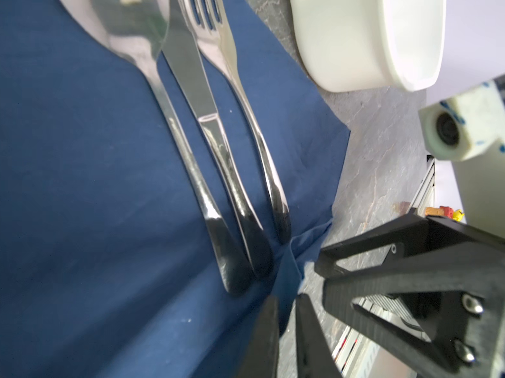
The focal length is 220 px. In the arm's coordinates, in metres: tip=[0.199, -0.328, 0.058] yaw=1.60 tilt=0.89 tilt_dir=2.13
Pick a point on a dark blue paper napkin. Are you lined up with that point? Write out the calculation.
Dark blue paper napkin: pixel (71, 161)
Going straight down, the gripper lands at: (226, 278)
Gap right in the image ~ -0.060 m
Gap up in the image ~ 0.060 m
Image right, in the arm's axes = (cos(yaw), sin(yaw)) = (cos(1.60), sin(1.60)) = (-0.029, 1.000)
Image up, in the arm's axes = (-sin(yaw), cos(yaw)) = (-1.000, -0.029)
Move = gap right * image right + gap up * image up = -0.060 * (-0.029, 1.000) + 0.060 * (-1.000, -0.029) = (-0.058, -0.062) m
Target = tip + move = (0.199, -0.328) + (-0.058, -0.062) = (0.141, -0.390) m
Length of the move = sqrt((-0.058)**2 + (-0.062)**2) = 0.085 m
Lined up (within 0.02 m)? 0.085 >= 0.02, so no
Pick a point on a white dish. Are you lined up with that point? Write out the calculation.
White dish: pixel (405, 45)
Going straight down, the gripper lands at: (226, 278)
Gap right in the image ~ 0.183 m
Gap up in the image ~ 0.173 m
Image right, in the arm's axes = (cos(yaw), sin(yaw)) = (cos(1.60), sin(1.60)) = (-0.029, 1.000)
Image up, in the arm's axes = (-sin(yaw), cos(yaw)) = (-1.000, -0.029)
Move = gap right * image right + gap up * image up = 0.183 * (-0.029, 1.000) + 0.173 * (-1.000, -0.029) = (-0.178, 0.178) m
Target = tip + move = (0.199, -0.328) + (-0.178, 0.178) = (0.021, -0.150) m
Length of the move = sqrt((-0.178)**2 + 0.178**2) = 0.252 m
Lined up (within 0.02 m)? 0.252 >= 0.02, so no
